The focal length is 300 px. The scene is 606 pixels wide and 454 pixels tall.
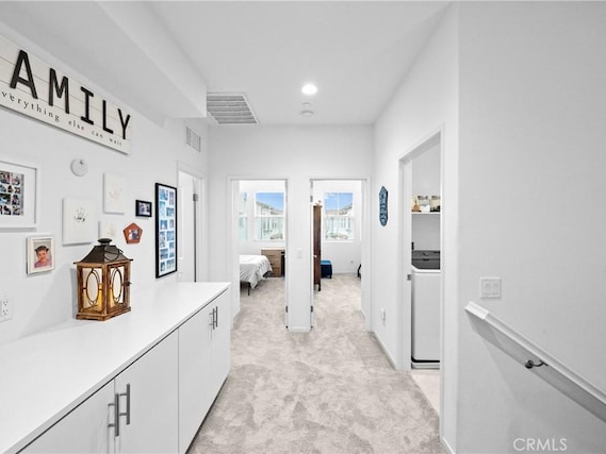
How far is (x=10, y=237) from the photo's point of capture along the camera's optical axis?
1.33 m

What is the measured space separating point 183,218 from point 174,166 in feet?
2.51

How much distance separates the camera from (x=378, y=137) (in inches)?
142

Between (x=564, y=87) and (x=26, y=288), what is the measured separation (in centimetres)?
290

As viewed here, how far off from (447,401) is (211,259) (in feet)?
10.1

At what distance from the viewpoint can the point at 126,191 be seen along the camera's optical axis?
2.18 meters

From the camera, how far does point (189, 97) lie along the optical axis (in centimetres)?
235

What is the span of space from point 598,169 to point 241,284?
571cm

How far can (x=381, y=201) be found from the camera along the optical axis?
3.37m

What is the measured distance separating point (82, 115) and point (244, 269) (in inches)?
171

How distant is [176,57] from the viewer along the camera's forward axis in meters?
2.11

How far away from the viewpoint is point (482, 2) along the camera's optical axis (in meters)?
1.65

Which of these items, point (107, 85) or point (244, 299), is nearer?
point (107, 85)

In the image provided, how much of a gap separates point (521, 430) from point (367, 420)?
92cm

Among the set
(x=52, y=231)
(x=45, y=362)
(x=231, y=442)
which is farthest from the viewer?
(x=231, y=442)

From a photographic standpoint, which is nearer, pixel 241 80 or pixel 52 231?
pixel 52 231

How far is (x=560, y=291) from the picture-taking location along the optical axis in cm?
167

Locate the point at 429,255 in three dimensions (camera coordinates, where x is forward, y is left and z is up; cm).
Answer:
(341, -144, -33)

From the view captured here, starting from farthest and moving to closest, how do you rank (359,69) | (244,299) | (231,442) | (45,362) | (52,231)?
(244,299)
(359,69)
(231,442)
(52,231)
(45,362)

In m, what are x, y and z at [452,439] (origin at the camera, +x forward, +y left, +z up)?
(1.77, -0.88, -1.25)

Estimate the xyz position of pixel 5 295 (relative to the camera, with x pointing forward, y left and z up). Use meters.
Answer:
(1.32, 1.26, -0.29)

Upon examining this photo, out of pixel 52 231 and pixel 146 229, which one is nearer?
pixel 52 231

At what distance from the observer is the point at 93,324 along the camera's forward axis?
1.59 metres
